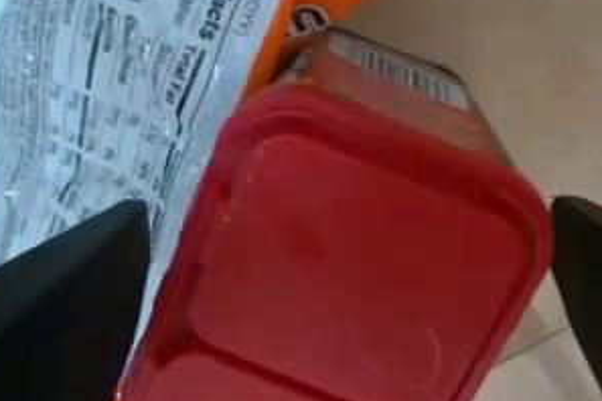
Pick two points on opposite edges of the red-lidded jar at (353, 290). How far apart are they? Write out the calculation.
Physical size ~ 4.8 cm
Edge pixels: (184, 224), (499, 348)
Apparent size = sqrt((499 - 184)**2 + (348 - 224)**2) = 339 px
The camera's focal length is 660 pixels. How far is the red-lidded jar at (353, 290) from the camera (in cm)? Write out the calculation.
Depth = focal length * physical size / apparent size = 660 * 4.8 / 339 = 9.3 cm
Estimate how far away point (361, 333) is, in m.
0.094
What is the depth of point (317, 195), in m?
0.090
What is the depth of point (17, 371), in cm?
6.5
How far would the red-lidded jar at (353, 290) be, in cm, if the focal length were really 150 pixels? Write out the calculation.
Depth = focal length * physical size / apparent size = 150 * 4.8 / 339 = 2.1 cm
